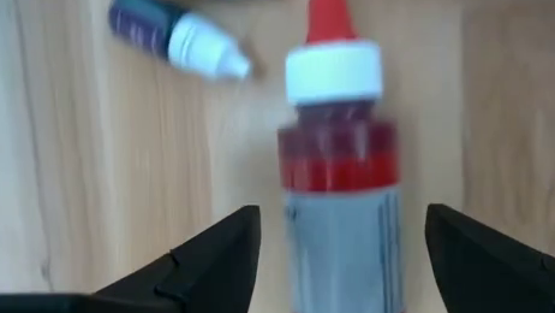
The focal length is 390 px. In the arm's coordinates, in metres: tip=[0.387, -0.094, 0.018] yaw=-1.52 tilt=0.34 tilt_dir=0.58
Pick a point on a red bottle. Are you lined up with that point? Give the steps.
Red bottle: pixel (338, 142)
Going straight down, the gripper lands at: (346, 224)
Error right in the picture ~ -0.001 m
Error up in the picture ~ 0.023 m
Picture right, in the arm's axes = (cos(yaw), sin(yaw)) = (cos(-1.52), sin(-1.52)) = (0.051, -0.999)
Picture up, in the arm's axes = (-sin(yaw), cos(yaw)) = (0.999, 0.051)
Move = error right * picture right + error up * picture up = -0.001 * (0.051, -0.999) + 0.023 * (0.999, 0.051) = (0.023, 0.002) m
New position = tip + move = (0.387, -0.094) + (0.023, 0.002) = (0.410, -0.092) m
Distance to move = sqrt(0.023**2 + 0.002**2) = 0.023 m
Lined up (within 0.02 m)? 0.023 >= 0.02, so no
